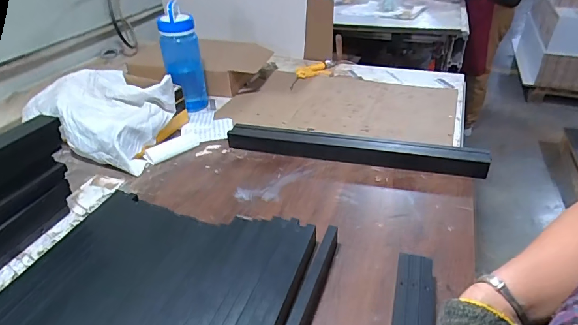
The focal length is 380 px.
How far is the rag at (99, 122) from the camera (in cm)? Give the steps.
Opposite edges: (22, 110), (176, 110)
True size ≈ 37.6 cm
Size in pixels = 176 - 22 = 154 px
Depth = focal length · true size / size in pixels = 380 · 37.6 / 154 = 92.8 cm
